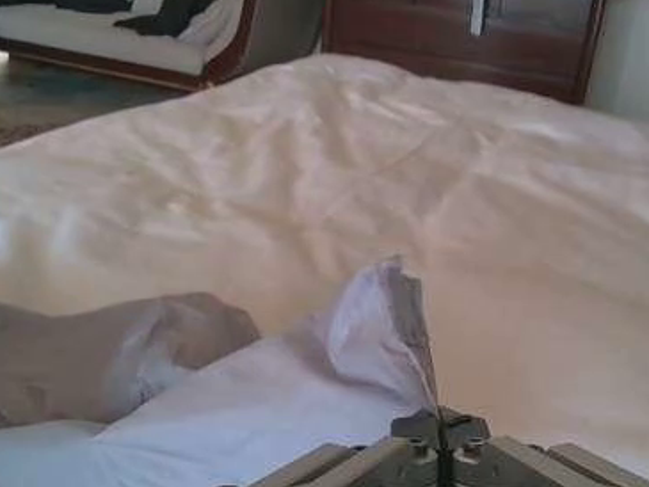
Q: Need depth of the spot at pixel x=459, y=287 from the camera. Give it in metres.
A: Approximately 0.584 m.
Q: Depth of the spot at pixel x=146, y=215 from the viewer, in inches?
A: Approximately 25.9 in.
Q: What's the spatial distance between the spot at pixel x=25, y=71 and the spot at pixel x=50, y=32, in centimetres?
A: approx 76.9 cm
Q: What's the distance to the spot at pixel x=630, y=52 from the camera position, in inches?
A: The spot at pixel x=630, y=52 sits about 120.0 in away.
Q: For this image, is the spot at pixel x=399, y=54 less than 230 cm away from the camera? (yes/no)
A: No
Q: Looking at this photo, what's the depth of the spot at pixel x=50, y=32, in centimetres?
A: 338.8 cm or so.
